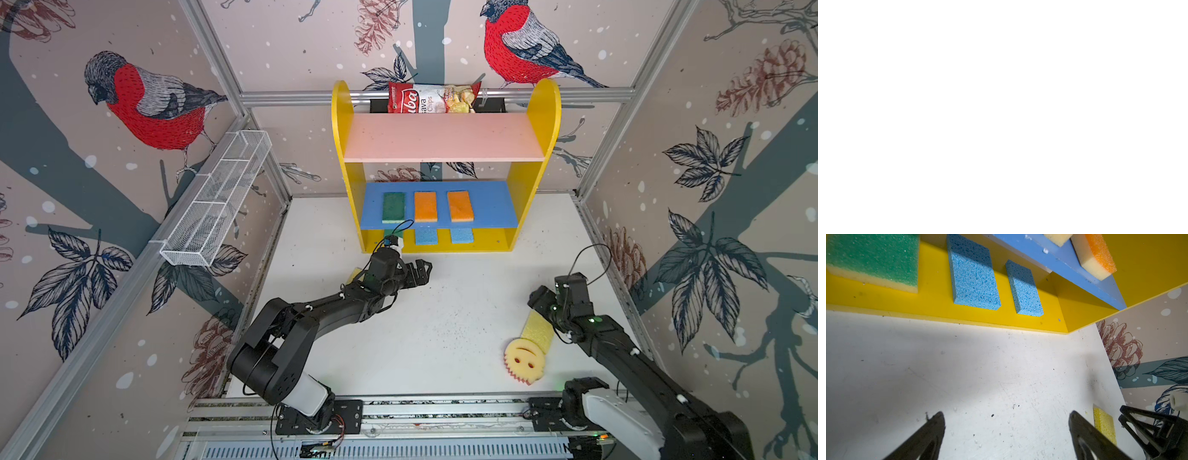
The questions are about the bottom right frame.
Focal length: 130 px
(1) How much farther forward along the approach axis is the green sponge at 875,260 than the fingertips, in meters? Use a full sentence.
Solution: The gripper's remaining advance to be level with the green sponge at 875,260 is 0.094m.
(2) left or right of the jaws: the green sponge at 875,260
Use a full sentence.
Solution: The green sponge at 875,260 lies to the gripper's left.
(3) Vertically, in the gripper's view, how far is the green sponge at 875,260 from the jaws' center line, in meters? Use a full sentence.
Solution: The up/down offset of the green sponge at 875,260 from the tool axis, in the tool frame, is 0.102m up.
